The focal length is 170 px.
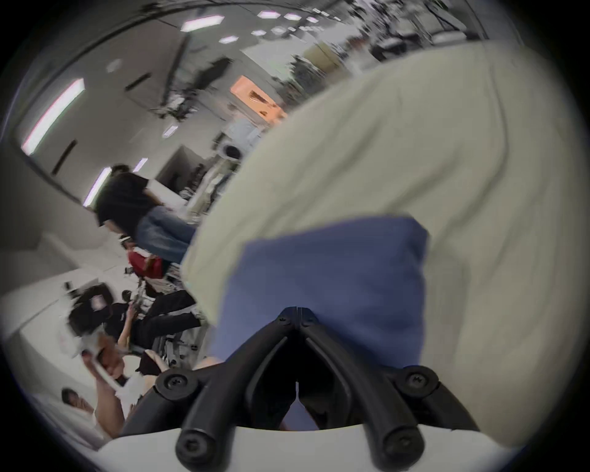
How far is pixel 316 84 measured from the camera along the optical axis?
14.192ft

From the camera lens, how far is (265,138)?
1043mm

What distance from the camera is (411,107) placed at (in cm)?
20.1

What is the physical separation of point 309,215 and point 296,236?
3.9cm

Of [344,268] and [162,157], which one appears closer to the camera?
[344,268]

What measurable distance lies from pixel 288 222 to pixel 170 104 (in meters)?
8.24

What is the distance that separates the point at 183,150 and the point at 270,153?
763.0 cm

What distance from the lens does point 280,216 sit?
310mm

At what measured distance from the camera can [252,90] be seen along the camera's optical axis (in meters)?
5.61

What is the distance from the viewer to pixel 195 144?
5920 millimetres

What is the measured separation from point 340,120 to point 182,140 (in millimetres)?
7980

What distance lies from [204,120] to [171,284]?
711.9 centimetres

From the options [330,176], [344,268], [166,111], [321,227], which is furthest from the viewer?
[166,111]

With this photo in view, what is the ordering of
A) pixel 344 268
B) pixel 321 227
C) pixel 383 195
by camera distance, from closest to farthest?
pixel 344 268 → pixel 383 195 → pixel 321 227

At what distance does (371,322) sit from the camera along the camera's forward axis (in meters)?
0.11

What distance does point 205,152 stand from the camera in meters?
6.20

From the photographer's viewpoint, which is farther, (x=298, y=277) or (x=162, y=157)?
(x=162, y=157)

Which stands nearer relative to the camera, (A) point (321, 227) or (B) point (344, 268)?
(B) point (344, 268)

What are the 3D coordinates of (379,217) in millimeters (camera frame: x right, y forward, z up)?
(84, 158, 18)

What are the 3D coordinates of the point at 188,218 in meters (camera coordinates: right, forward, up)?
(-1.090, 1.579, 0.183)

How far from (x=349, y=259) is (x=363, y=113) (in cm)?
33.2

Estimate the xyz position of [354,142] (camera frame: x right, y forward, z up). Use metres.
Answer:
(0.104, 0.265, 0.162)

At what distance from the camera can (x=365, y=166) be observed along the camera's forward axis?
0.22 metres
